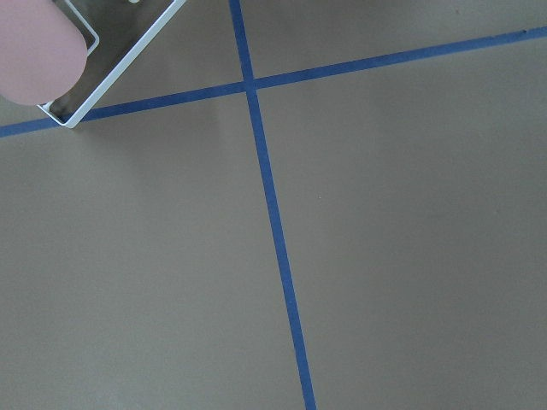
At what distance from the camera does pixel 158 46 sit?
1.211 feet

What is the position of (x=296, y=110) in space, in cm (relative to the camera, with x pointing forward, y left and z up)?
(37.2, -2.1, 9.1)

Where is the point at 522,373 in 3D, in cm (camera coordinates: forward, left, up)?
(37.7, -23.7, -15.9)

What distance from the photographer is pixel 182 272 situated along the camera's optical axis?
370 mm

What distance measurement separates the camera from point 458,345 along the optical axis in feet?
1.23

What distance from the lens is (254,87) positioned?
371 mm

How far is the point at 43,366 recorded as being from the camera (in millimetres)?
368

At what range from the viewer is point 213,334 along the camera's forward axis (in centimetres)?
37.1

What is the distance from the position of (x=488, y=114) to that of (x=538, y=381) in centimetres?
26.0

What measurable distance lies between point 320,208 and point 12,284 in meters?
0.29

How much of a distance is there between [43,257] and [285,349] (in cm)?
24.1

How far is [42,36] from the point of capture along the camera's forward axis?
0.27 metres

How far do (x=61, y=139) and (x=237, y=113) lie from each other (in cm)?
16.4

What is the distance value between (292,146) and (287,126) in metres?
0.02

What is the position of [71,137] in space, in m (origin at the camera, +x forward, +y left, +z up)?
(0.368, 0.187, 0.064)

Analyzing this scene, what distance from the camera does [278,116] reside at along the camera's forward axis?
371 millimetres

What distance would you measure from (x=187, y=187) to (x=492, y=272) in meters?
0.30

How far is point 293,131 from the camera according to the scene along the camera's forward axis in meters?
0.37
